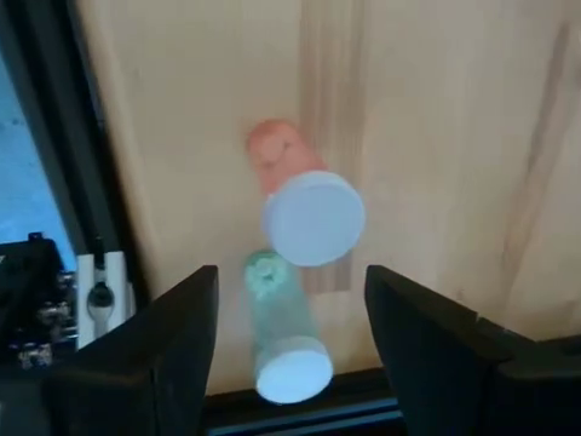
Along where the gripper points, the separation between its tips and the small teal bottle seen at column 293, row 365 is 0.2 inches.
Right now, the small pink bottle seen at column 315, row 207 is 0.9 inches from the gripper tips.
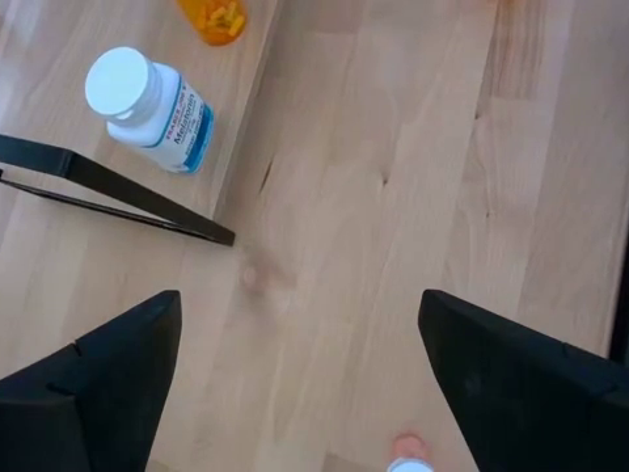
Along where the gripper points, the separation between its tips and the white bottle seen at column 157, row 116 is 5.9 inches.
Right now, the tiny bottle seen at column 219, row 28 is 9.9 inches from the gripper tips.
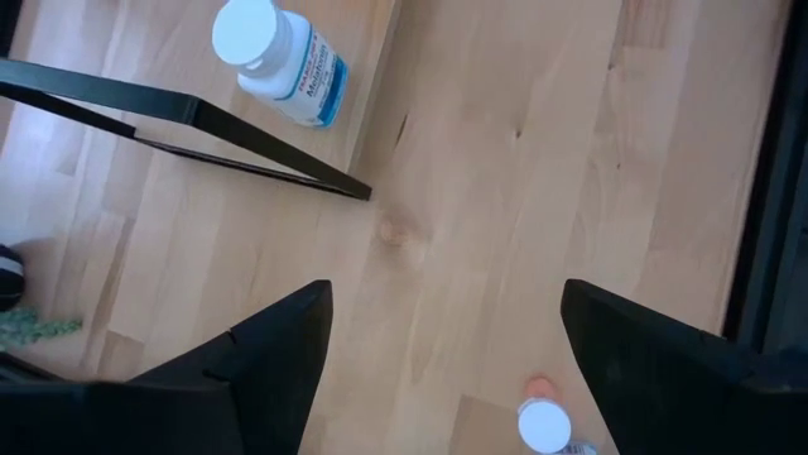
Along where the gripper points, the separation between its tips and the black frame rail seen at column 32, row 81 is 3.4 inches.
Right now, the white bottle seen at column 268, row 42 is 6.7 inches from the gripper tips.
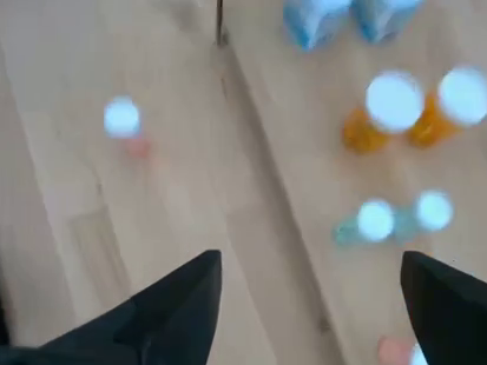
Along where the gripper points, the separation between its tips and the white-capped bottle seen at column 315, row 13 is 9.9 inches.
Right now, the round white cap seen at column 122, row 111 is 9.8 inches from the gripper tips.
